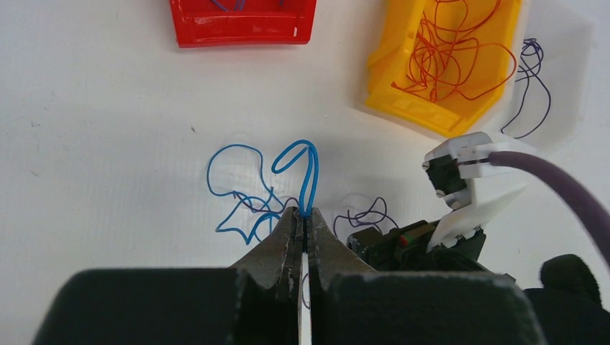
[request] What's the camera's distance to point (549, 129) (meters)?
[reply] Approximately 0.370 m.
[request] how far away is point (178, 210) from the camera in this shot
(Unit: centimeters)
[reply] Around 29.5 cm.
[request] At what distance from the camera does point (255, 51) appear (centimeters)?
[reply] Around 31.6 cm.
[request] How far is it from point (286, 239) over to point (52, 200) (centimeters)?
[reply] About 27.2 cm, straight-line.
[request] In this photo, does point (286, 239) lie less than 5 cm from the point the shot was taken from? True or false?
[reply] false
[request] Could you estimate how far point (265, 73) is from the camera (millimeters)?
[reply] Looks like 319 mm.
